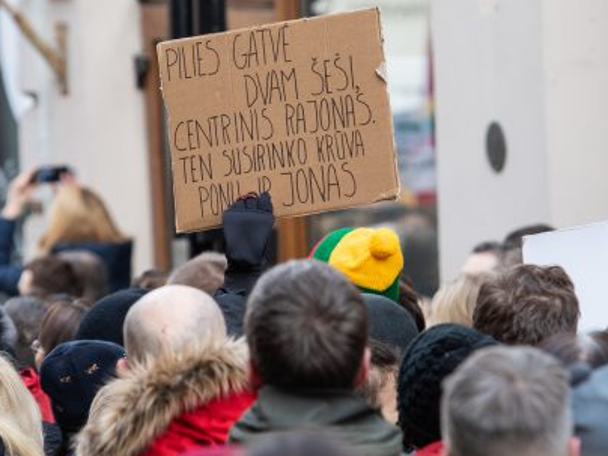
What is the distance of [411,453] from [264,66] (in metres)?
4.91

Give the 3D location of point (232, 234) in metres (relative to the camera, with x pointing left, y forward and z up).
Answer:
(0.22, 14.21, -0.02)

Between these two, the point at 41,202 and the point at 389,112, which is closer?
the point at 389,112

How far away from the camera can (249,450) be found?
655 cm

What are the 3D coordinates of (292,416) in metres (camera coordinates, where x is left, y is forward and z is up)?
(0.02, 9.22, -0.37)

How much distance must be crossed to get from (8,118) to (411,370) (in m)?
21.1

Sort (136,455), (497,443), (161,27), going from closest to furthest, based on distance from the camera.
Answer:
(497,443) → (136,455) → (161,27)

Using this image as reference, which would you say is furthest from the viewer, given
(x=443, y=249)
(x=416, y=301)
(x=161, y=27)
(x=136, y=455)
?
(x=161, y=27)

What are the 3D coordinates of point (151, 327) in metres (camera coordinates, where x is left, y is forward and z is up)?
(0.38, 11.79, -0.25)

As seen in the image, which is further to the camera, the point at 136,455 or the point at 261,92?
the point at 261,92

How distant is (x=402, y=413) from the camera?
10.9m

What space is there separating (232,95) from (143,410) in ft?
17.1

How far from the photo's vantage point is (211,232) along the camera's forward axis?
1846 cm

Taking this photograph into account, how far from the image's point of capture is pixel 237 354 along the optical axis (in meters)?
10.5

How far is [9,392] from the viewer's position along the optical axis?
1253 centimetres

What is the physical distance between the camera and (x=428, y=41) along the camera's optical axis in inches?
926

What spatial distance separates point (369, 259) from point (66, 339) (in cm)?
134

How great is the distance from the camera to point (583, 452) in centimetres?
843

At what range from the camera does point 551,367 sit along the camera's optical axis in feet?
26.9

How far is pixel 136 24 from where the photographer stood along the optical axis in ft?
92.0

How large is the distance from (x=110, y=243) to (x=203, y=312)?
10443 mm

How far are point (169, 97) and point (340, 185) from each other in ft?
2.37

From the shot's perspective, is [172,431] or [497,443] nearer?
[497,443]
